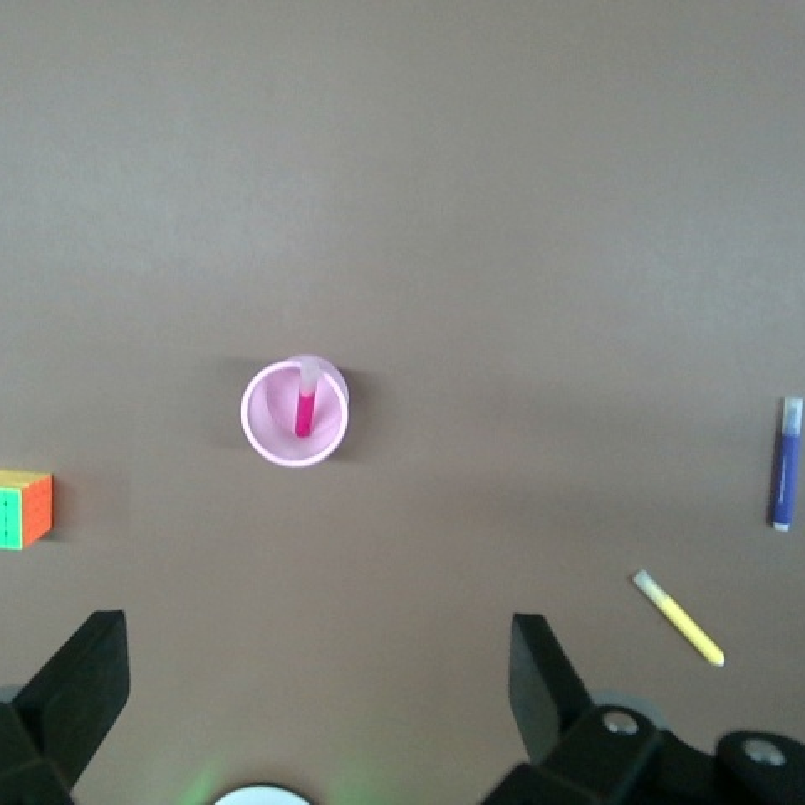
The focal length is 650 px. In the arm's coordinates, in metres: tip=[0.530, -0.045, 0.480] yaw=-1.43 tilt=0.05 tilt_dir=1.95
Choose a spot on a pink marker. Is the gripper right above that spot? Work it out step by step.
Pink marker: pixel (309, 368)
Going straight down, the gripper lands at: (376, 422)
Error right in the picture ≈ -0.053 m
Error up in the picture ≈ 0.058 m
Picture right, in the arm's axes = (cos(yaw), sin(yaw)) = (cos(-1.43), sin(-1.43)) = (0.140, -0.990)
Picture up, in the arm's axes = (-sin(yaw), cos(yaw)) = (0.990, 0.140)
Move = error right * picture right + error up * picture up = -0.053 * (0.140, -0.990) + 0.058 * (0.990, 0.140) = (0.050, 0.061) m
Target = tip + move = (0.530, -0.045) + (0.050, 0.061) = (0.580, 0.016) m
Distance to move = sqrt(0.050^2 + 0.061^2) = 0.079 m
Lined up (within 0.02 m)? 0.079 >= 0.02, so no
